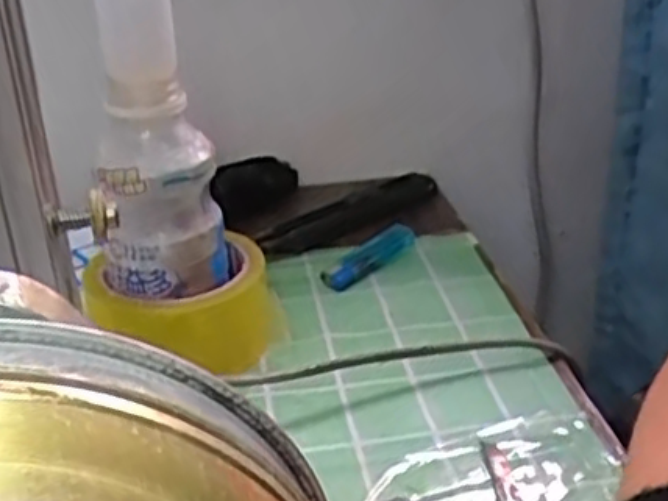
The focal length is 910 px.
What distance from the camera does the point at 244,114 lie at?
2.106 ft

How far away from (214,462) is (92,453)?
19mm

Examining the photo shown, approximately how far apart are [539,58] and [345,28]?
0.14 meters

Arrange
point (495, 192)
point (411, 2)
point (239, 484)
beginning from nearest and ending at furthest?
point (239, 484), point (411, 2), point (495, 192)

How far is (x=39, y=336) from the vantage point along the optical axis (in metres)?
0.15

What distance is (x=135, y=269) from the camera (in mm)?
470

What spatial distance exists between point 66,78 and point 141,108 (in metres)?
0.26

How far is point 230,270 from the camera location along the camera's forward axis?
19.40 inches

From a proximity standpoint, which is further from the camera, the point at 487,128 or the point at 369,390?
the point at 487,128

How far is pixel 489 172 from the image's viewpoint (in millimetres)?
719

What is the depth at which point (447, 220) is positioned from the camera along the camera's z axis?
0.65 meters

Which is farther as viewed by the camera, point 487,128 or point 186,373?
point 487,128

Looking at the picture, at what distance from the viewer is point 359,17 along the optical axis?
686 mm

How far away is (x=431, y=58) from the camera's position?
68.4 cm

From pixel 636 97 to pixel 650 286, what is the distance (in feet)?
0.47

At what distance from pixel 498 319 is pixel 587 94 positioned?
268mm

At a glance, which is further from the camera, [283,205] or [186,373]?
[283,205]

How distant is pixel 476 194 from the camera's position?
72.3 cm

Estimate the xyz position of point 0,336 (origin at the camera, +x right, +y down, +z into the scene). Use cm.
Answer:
(-5.4, 1.4, 14.9)

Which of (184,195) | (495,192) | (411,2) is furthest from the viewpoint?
(495,192)

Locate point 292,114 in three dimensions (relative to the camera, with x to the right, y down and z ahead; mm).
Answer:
(-31, -102, 688)

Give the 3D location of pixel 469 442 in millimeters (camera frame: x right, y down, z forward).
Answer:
(64, 91, 430)

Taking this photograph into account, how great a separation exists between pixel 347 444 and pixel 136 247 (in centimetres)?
14.3
